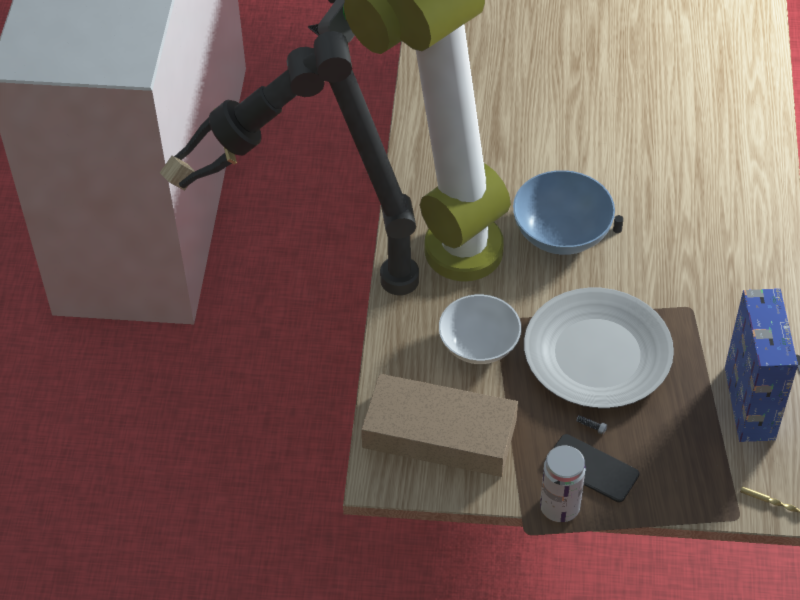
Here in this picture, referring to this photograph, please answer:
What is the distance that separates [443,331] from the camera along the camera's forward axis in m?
2.889

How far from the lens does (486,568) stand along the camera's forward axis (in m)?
3.351

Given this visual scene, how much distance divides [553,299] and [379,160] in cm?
43.3

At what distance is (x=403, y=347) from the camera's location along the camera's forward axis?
2.911m

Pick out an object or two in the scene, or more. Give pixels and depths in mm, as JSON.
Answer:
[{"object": "box", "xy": [439, 424], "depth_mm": 2747}]

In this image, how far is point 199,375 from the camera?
3.646 m

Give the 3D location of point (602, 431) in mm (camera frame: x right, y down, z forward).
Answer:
(331, 215, 2784)

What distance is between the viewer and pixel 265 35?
168.84 inches

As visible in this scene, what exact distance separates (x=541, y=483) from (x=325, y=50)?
2.551 ft

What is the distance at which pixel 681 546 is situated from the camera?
337.6 centimetres

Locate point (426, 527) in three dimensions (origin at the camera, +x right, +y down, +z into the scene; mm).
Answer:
(53, 456, 3410)

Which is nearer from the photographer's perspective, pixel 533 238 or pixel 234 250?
pixel 533 238

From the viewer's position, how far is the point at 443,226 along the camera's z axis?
291.6cm

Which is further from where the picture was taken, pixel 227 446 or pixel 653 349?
pixel 227 446

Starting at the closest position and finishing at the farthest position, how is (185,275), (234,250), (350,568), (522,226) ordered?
(522,226)
(350,568)
(185,275)
(234,250)

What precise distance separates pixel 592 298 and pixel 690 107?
524mm

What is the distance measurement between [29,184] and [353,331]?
0.772m

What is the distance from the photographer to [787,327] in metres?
2.662
